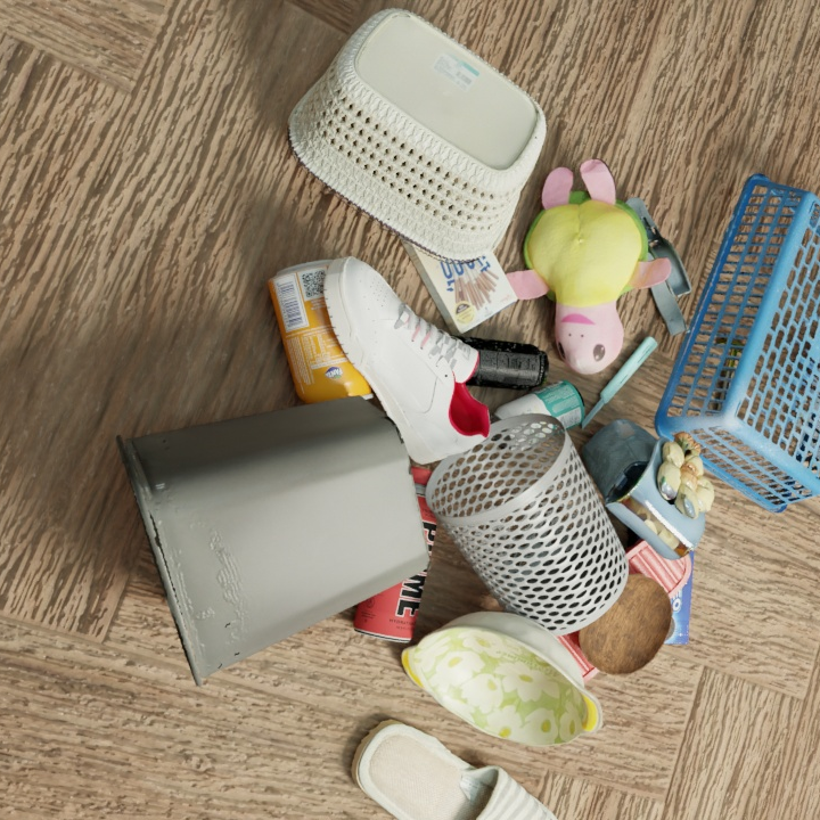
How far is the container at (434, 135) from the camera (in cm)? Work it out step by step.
Endpoints: (306, 91), (509, 225)
Real size ≈ 24.4 cm
Apparent size = √((509 - 306)² + (225 - 91)²) = 243 px
Focal length ≈ 1050 px
Distance = focal length × real size / apparent size = 1050 × 24.4 / 243 = 105.4 cm
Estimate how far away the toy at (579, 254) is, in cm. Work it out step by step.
Endpoints: (598, 160), (586, 375)
Real size ≈ 24.2 cm
Apparent size = √((598 - 586)² + (375 - 160)²) = 215 px
Distance = focal length × real size / apparent size = 1050 × 24.2 / 215 = 118.2 cm
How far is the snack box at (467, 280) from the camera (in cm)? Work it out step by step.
Endpoints: (406, 238), (458, 333)
Real size ≈ 11.8 cm
Apparent size = √((458 - 406)² + (333 - 238)²) = 108 px
Distance = focal length × real size / apparent size = 1050 × 11.8 / 108 = 114.7 cm
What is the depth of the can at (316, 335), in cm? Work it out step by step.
Endpoints: (294, 265), (336, 398)
Real size ≈ 14.0 cm
Apparent size = √((336 - 294)² + (398 - 265)²) = 139 px
Distance = focal length × real size / apparent size = 1050 × 14.0 / 139 = 105.8 cm
